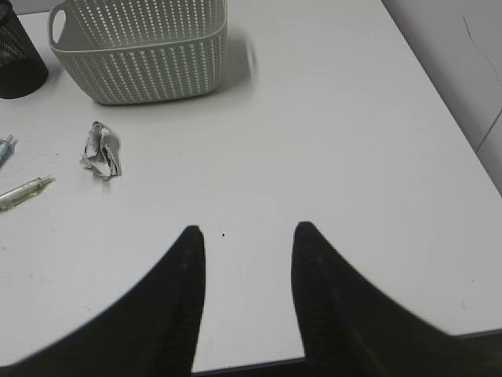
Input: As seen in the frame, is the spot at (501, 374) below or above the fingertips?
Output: below
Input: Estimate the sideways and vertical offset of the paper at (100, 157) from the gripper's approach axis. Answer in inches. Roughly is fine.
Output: left by 6in and down by 4in
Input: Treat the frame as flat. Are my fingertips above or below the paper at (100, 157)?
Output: below
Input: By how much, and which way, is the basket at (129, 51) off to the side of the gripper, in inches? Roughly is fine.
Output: left by 5in
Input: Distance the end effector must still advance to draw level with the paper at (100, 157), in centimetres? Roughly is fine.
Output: 31cm
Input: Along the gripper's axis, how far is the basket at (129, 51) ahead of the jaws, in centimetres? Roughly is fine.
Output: 34cm
